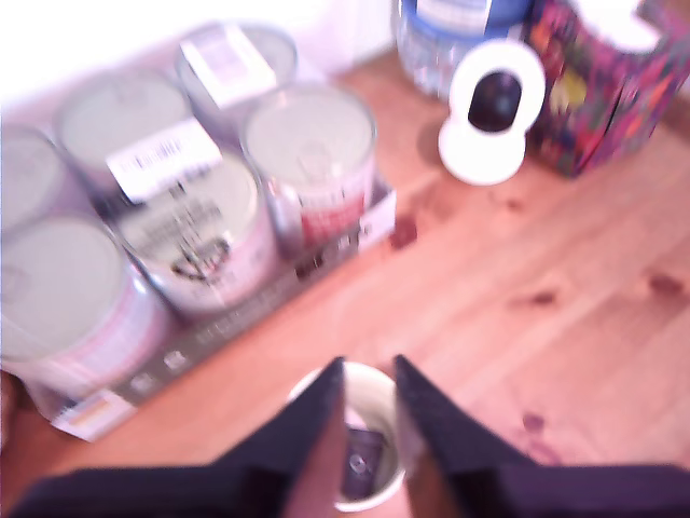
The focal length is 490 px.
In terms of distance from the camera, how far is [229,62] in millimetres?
399

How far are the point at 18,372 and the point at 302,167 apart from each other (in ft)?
0.71

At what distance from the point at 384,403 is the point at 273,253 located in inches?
5.37

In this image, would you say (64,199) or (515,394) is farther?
(515,394)

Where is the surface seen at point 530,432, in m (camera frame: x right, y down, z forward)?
(0.138, 0.128, 0.364)

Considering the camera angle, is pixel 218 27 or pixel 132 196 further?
pixel 218 27

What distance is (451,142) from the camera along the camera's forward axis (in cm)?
47.0

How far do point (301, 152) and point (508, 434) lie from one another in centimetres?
25.6

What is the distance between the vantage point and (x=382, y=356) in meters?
0.40

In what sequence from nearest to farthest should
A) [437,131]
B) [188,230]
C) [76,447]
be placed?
[188,230] → [76,447] → [437,131]

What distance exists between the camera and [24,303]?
11.44 inches

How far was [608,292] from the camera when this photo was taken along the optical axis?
421 mm

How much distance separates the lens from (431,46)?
49.2 centimetres

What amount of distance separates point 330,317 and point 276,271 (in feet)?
0.21

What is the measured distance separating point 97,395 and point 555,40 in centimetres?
45.5

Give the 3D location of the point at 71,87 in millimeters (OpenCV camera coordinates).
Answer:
(-226, -143, 410)

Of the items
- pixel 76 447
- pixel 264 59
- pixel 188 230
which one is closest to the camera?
pixel 188 230

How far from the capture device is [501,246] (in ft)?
1.46

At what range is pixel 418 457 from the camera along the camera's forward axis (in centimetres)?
9.4

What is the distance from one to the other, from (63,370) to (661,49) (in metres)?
0.49

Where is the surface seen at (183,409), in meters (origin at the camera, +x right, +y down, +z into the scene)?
(-0.123, 0.115, 0.377)

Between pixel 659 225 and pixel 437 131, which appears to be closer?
pixel 659 225

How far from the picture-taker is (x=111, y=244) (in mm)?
312
